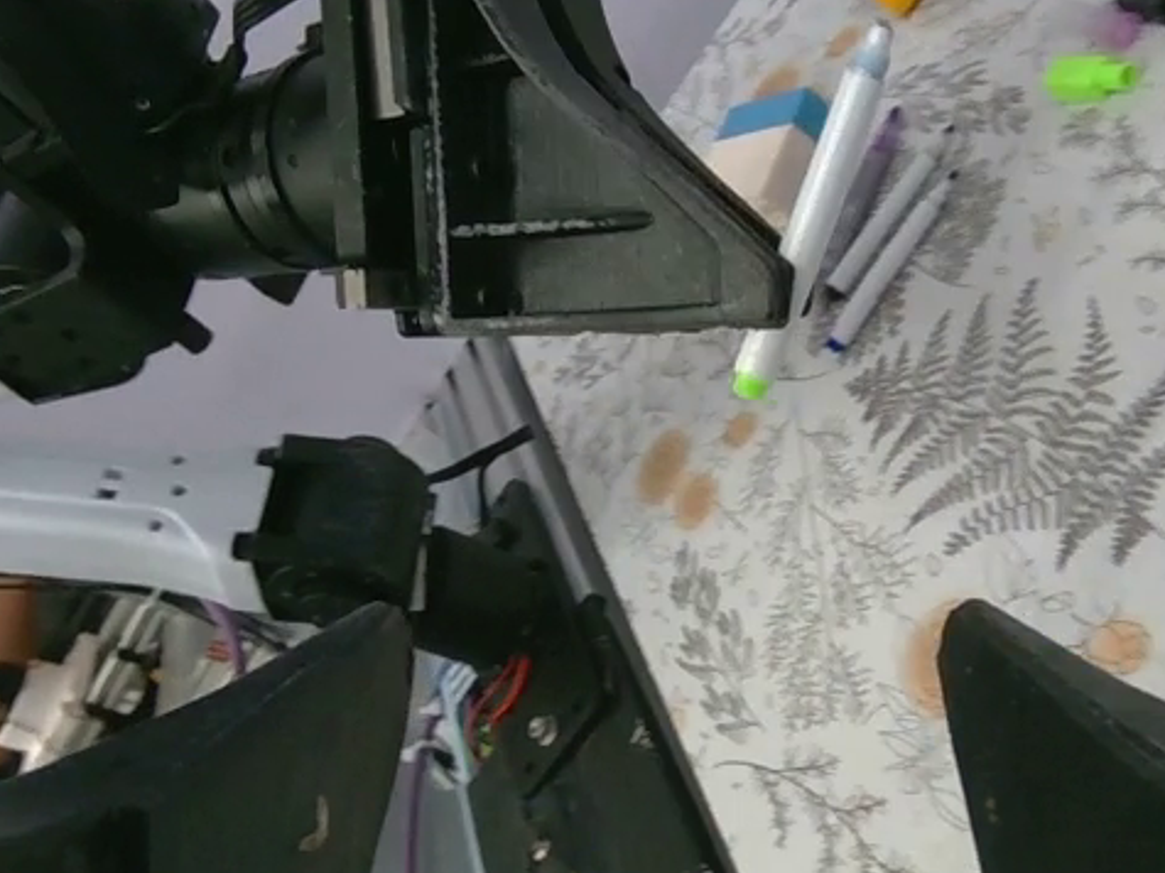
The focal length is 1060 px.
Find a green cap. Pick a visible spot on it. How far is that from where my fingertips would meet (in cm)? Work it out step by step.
Where the fingertips would meet: pixel (673, 621), depth ≈ 14.9 cm
Green cap: pixel (1090, 74), depth ≈ 38.1 cm
Forward = object depth − fingertip depth = 38.1 − 14.9 = 23.2 cm
Right of the fingertips ≈ 14.9 cm
Down from the fingertips ≈ -16.9 cm
Total distance = √(forward² + right² + down²) = √(23.2² + 14.9² + (-16.9)²) = 32.3 cm
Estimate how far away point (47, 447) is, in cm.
46.0
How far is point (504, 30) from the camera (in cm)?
23.2
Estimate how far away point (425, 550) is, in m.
0.499
